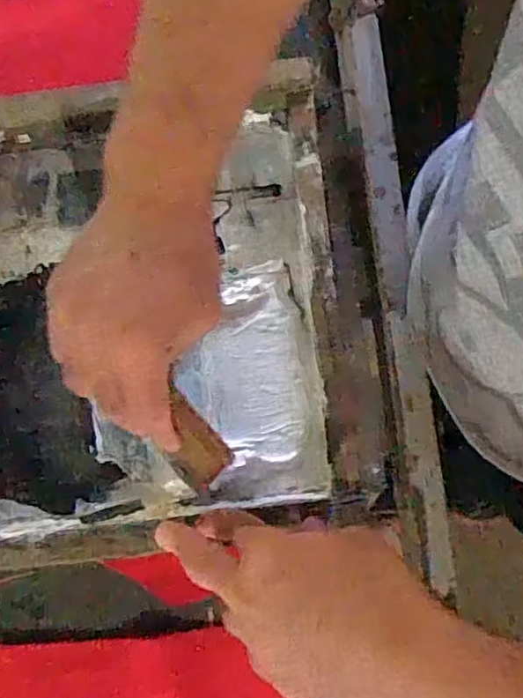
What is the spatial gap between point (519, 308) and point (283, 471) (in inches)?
8.69

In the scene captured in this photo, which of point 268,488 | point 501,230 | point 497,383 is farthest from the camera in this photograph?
point 268,488

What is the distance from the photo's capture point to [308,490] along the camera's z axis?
48.0 cm

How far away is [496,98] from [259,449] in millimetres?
286

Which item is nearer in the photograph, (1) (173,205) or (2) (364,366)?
(1) (173,205)

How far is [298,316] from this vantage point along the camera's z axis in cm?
48.9

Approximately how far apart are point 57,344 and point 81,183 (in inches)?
7.56

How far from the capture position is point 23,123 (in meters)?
0.478

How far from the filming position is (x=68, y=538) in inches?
17.17

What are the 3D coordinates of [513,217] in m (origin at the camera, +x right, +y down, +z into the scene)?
(0.124, -0.065, 0.314)

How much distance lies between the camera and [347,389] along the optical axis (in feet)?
1.602

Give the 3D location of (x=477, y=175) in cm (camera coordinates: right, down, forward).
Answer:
(11.0, -8.8, 32.5)

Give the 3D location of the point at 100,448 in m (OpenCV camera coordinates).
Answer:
(-0.123, 0.076, 0.486)

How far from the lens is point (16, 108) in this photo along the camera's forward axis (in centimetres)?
47.3

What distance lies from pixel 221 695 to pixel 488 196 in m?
0.403

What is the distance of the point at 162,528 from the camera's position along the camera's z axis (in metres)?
0.426

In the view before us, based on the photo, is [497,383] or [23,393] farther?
[23,393]

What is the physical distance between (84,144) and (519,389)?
0.377 metres

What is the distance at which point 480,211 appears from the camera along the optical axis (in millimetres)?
330

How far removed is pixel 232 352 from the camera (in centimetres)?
48.9

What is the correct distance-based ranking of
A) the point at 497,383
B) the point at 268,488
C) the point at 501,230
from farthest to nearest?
the point at 268,488 > the point at 497,383 > the point at 501,230

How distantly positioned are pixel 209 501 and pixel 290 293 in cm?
16.8
